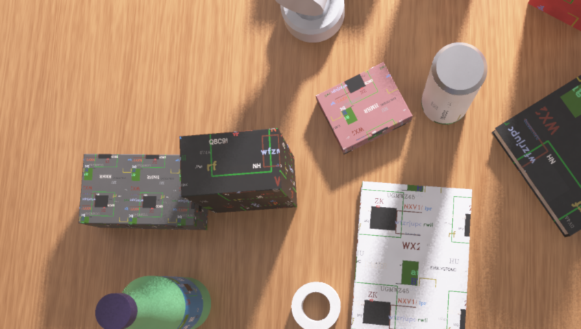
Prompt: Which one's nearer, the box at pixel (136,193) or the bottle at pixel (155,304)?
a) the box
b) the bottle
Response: b

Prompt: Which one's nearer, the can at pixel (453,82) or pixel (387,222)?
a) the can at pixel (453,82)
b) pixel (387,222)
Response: a

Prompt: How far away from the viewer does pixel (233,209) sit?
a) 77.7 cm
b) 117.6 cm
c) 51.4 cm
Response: a

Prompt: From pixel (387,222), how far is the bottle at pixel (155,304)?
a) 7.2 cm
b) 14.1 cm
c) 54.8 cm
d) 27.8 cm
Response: d

